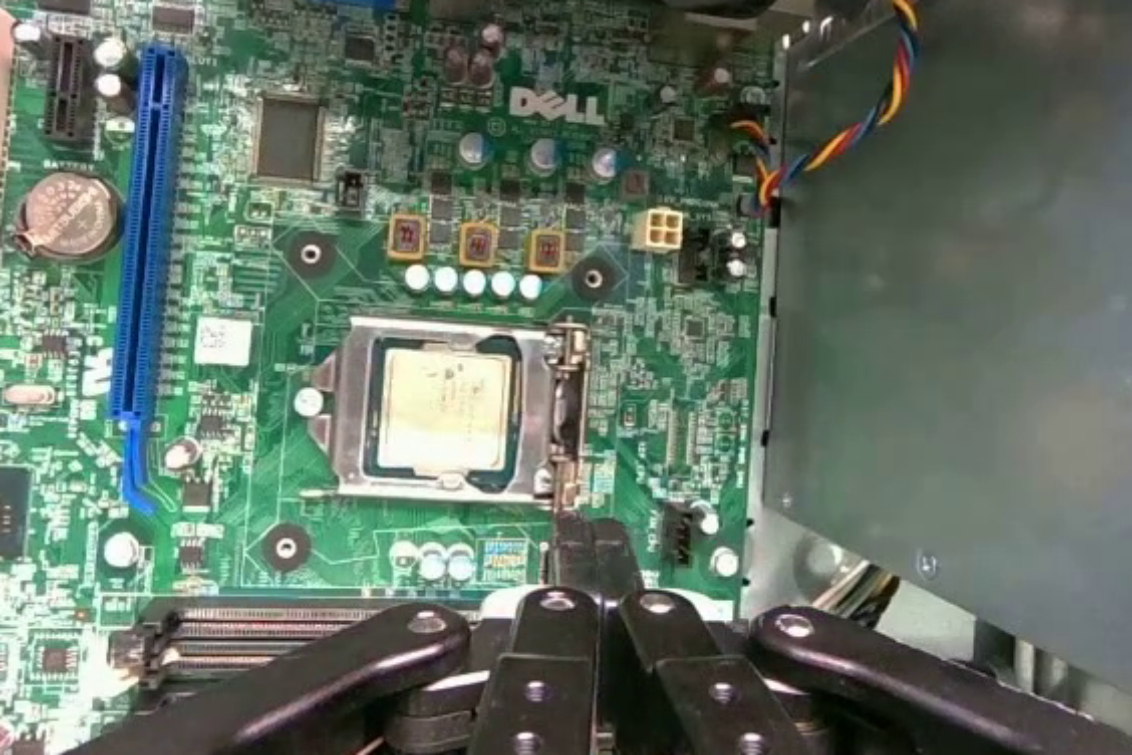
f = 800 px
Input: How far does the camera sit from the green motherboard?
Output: ~8.9 inches
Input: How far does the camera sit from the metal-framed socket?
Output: ~8.0 inches
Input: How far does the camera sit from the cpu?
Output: ~8.1 inches
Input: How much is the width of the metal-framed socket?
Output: ~2.3 inches
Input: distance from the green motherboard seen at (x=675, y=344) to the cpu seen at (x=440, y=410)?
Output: ~2.7 inches
